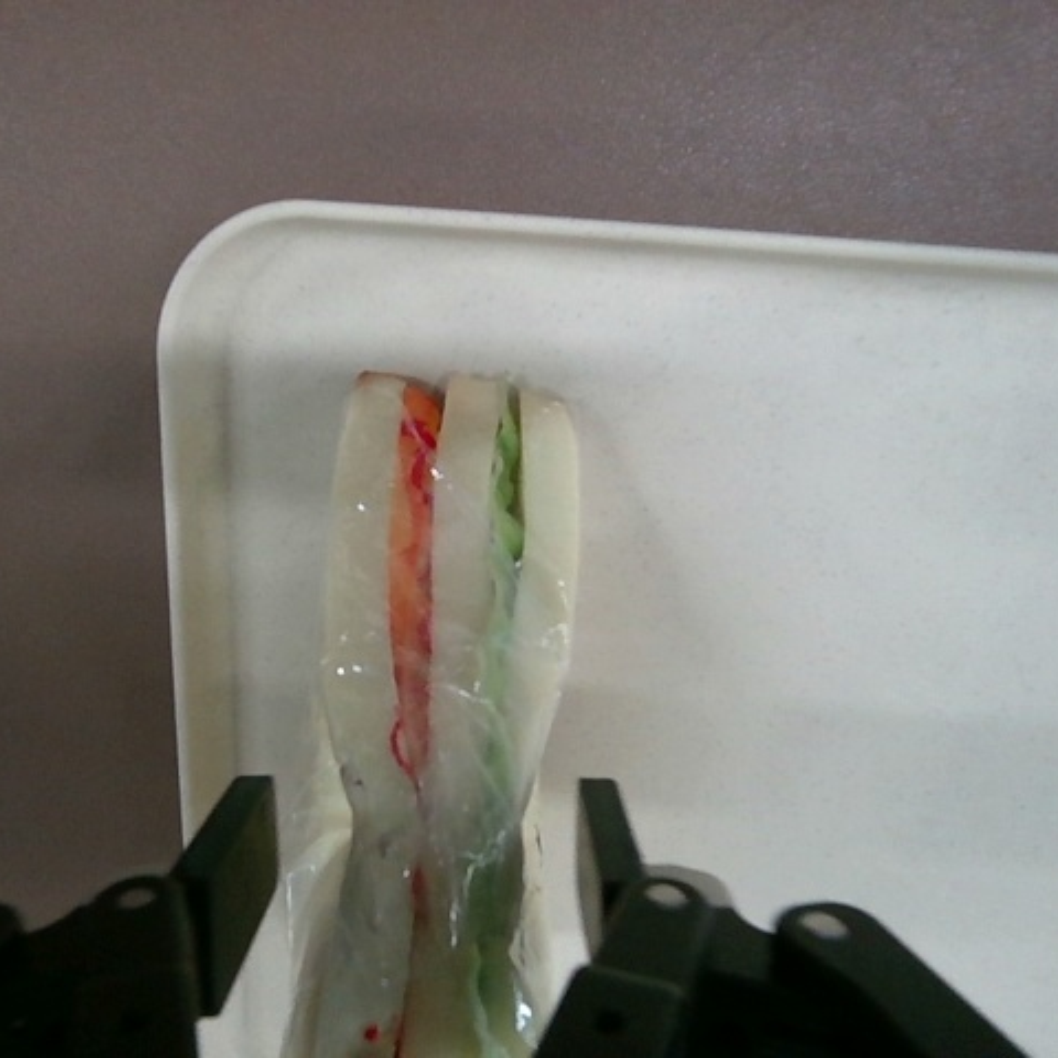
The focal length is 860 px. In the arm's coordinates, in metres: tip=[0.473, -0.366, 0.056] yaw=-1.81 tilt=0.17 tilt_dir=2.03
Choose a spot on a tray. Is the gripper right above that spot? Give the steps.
Tray: pixel (880, 673)
Where the gripper would land: (429, 814)
Gap right in the image ≈ 0.097 m
Gap up in the image ≈ 0.010 m
Image right, in the arm's axes = (cos(yaw), sin(yaw)) = (cos(-1.81), sin(-1.81)) = (-0.237, -0.972)
Image up, in the arm's axes = (-sin(yaw), cos(yaw)) = (0.972, -0.237)
Move = gap right × image right + gap up × image up = 0.097 × (-0.237, -0.972) + 0.010 × (0.972, -0.237) = (-0.013, -0.097) m
New position = tip + move = (0.473, -0.366) + (-0.013, -0.097) = (0.460, -0.463) m
Length of the move = √((-0.013)² + (-0.097)²) = 0.098 m
Lined up (within 0.02 m)? 0.098 ≥ 0.02, so no
